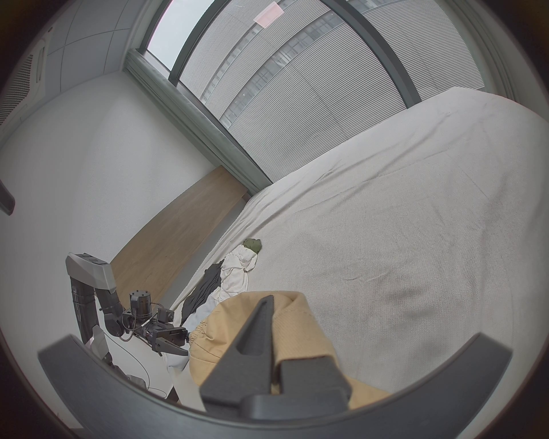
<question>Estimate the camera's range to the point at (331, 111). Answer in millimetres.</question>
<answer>903 millimetres</answer>
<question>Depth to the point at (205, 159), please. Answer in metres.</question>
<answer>1.410 metres</answer>
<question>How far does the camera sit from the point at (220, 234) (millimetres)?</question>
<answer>1197 millimetres</answer>
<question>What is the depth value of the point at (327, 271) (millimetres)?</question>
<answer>289 millimetres</answer>
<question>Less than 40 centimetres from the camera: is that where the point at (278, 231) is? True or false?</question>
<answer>false</answer>
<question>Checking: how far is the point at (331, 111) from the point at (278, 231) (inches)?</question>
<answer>39.2 inches</answer>
